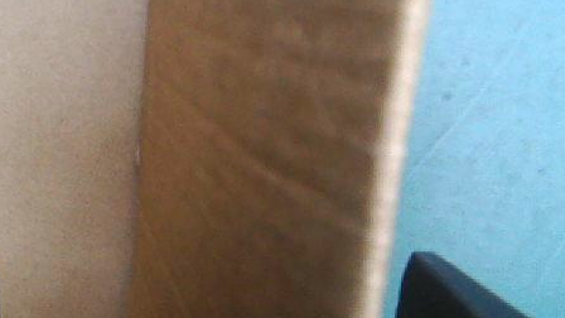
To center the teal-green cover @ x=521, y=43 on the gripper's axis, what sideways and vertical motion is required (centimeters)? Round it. Move the gripper 8 centimeters to the right and 4 centimeters up.
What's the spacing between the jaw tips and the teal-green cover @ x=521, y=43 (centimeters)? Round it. It's 10 centimeters.
